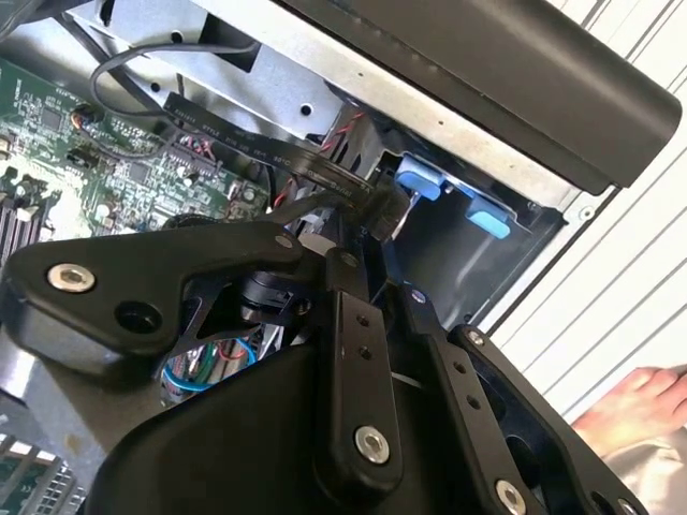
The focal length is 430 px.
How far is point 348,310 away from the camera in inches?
3.72

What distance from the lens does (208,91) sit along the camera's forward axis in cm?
27.5

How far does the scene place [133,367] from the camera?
0.216 feet

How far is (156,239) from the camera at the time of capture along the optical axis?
0.087 m

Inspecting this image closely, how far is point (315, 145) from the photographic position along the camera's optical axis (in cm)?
20.9

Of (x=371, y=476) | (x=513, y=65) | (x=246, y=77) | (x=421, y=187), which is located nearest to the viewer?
(x=371, y=476)

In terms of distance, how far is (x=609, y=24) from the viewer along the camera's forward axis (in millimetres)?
261

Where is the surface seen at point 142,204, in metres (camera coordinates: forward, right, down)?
(0.299, -0.141, -0.036)

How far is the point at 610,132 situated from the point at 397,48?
0.070 metres

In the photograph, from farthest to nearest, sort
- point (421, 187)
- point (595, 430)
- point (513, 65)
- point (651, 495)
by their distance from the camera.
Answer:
point (651, 495) > point (595, 430) > point (421, 187) > point (513, 65)

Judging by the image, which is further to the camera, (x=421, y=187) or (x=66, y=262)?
(x=421, y=187)

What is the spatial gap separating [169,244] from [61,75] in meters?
0.259

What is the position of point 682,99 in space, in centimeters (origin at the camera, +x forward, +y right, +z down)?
(28.4, 23.0, -10.6)

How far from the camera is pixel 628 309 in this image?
0.368m

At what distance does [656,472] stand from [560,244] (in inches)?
31.39

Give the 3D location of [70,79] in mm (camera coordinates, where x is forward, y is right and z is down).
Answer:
(272, -176, -114)

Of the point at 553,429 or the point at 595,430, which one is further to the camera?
the point at 595,430

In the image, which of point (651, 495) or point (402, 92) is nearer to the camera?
point (402, 92)

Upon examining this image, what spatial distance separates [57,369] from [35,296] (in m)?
0.012

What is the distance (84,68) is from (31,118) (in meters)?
0.048

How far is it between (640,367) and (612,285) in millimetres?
276

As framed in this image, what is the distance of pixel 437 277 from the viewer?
0.728 ft

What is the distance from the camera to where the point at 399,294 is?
0.124 metres
